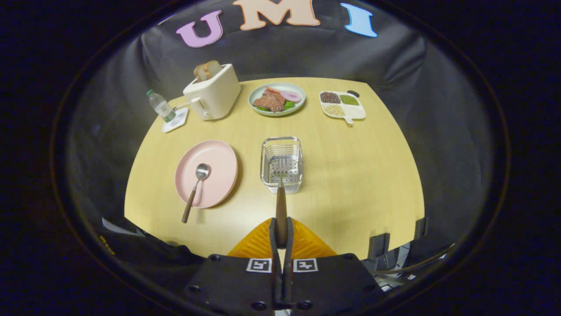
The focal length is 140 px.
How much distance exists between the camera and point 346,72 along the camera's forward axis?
53.3cm

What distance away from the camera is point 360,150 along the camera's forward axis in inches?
14.63

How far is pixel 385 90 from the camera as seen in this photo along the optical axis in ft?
1.84

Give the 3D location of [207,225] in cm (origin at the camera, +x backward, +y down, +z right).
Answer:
(-30.0, 18.2, -19.8)

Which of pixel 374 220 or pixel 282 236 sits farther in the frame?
pixel 374 220

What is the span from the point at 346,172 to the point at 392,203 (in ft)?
0.56

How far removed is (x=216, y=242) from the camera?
0.916 ft

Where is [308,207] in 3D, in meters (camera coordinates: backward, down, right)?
(-0.311, 0.115, 0.056)

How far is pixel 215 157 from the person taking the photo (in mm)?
383

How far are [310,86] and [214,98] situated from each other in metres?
0.40

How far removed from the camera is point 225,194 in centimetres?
31.0

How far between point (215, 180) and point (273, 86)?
0.46 meters

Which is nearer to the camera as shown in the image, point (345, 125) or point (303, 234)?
point (303, 234)

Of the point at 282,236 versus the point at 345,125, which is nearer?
the point at 282,236

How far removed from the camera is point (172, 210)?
1.038ft

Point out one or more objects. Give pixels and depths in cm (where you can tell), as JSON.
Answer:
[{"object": "fork", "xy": [280, 193]}, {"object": "wire cutlery holder", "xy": [282, 164]}, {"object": "divided dish", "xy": [342, 105], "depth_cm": 43.4}]

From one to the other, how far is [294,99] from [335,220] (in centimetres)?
44.2

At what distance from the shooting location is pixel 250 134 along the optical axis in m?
0.42
